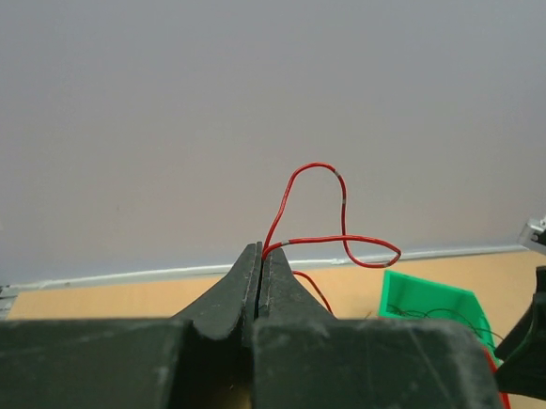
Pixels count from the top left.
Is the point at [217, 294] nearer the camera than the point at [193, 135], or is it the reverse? the point at [217, 294]
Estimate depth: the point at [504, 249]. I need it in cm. 86.2 centimeters
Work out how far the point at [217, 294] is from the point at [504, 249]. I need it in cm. 96.0 centimeters
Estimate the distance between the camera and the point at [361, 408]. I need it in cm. 3.0 centimeters
